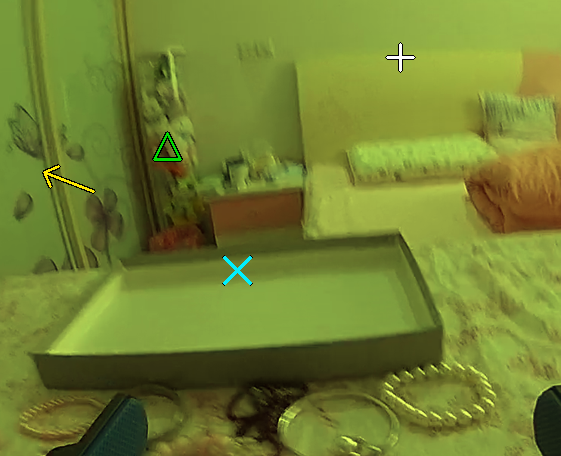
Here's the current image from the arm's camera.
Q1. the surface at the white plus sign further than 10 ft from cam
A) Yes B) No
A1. B) No

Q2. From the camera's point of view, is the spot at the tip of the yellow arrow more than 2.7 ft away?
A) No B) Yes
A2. B) Yes

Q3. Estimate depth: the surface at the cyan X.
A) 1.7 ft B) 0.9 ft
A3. A) 1.7 ft

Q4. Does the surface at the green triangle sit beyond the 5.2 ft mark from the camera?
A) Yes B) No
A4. A) Yes

